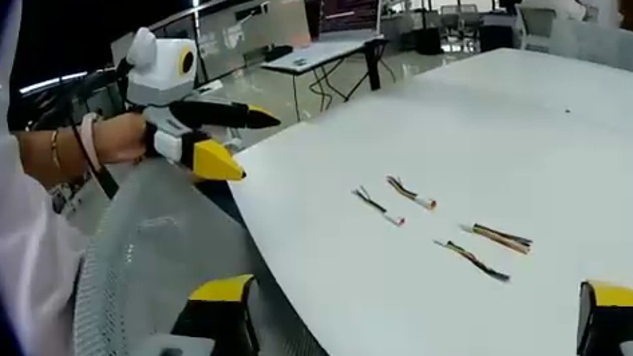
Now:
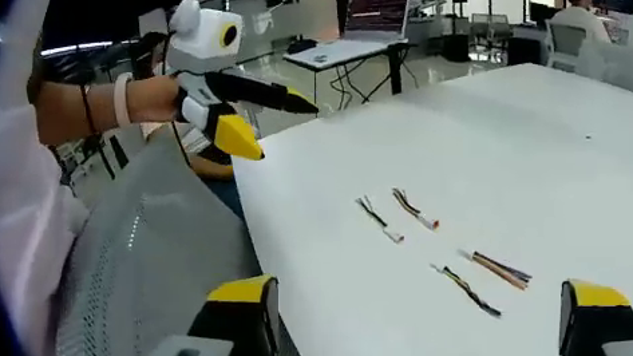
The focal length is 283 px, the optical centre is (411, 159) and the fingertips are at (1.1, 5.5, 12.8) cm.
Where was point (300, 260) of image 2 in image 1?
[304, 254]
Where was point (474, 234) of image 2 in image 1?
[471, 208]
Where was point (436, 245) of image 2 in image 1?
[436, 223]
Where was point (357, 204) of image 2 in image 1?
[354, 194]
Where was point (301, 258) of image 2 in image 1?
[306, 253]
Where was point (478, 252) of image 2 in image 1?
[477, 224]
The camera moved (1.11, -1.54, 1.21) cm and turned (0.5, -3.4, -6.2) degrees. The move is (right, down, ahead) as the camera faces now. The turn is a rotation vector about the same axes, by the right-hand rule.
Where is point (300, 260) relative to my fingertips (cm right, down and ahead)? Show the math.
Same point in image 1: (304, 254)
Lens distortion: too large to triangulate
Depth by eye: about 28.7 cm
Right of the camera: about -12.5 cm
Down from the camera: about 11.4 cm
From the fingertips = (right, down, depth) - fingertips = (-12.5, 11.4, 28.7) - (1.1, 5.5, 12.8) = (-13.6, 5.9, 15.9) cm
Would the fingertips close on that exact spot? no
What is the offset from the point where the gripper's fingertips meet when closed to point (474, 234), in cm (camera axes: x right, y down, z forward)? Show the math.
Same point in image 1: (471, 208)
Lens distortion: too large to triangulate
Depth by eye: about 31.1 cm
Right of the camera: about 7.2 cm
Down from the camera: about 8.6 cm
From the fingertips = (right, down, depth) - fingertips = (7.2, 8.6, 31.1) - (1.1, 5.5, 12.8) = (6.1, 3.1, 18.3) cm
Would the fingertips close on that exact spot? no
